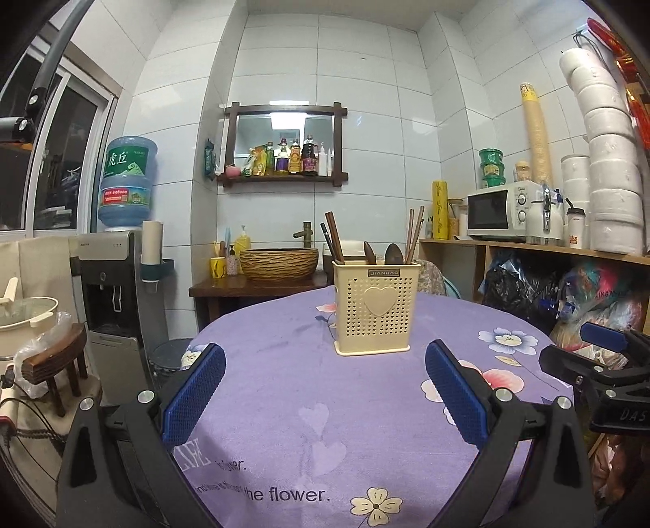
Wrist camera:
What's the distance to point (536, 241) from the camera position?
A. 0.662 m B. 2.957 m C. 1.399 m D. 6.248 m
A. 0.662 m
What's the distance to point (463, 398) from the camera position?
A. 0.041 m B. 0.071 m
B. 0.071 m
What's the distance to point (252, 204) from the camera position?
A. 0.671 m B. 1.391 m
B. 1.391 m
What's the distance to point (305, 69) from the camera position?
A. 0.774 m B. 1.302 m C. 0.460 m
B. 1.302 m
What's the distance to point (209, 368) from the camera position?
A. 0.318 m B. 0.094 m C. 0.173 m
B. 0.094 m
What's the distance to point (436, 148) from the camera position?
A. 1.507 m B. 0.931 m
A. 1.507 m
